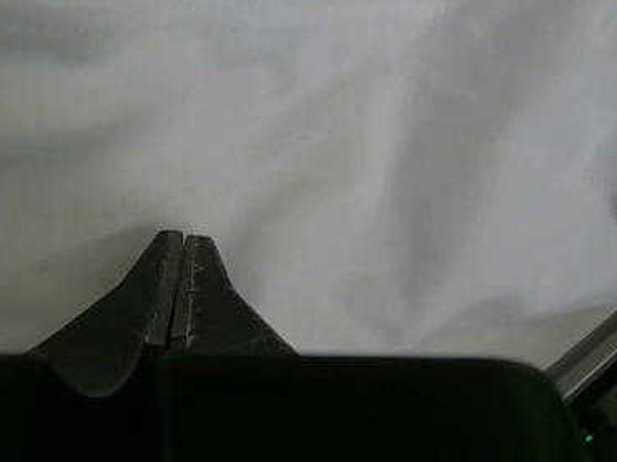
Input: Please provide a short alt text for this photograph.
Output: A dark gripper with its jaws closed is positioned over a wrinkled white fabric.
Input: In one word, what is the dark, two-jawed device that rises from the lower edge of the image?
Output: Gripper
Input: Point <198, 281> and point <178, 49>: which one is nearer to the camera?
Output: point <198, 281>
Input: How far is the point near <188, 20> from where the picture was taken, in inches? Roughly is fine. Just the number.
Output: 6
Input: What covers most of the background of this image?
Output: Wrinkled white fabric
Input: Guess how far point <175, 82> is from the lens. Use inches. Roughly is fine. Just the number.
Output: 6
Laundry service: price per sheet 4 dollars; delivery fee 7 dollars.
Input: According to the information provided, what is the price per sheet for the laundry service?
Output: The price per sheet is 4 dollars.
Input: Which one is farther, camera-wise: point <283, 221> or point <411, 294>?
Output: point <411, 294>
